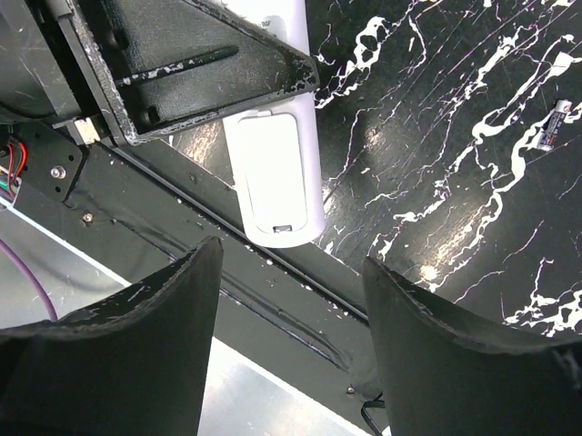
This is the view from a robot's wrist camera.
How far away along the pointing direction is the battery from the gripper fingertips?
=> Still 18.2 cm.
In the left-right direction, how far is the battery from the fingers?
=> 22.8 cm right or so.
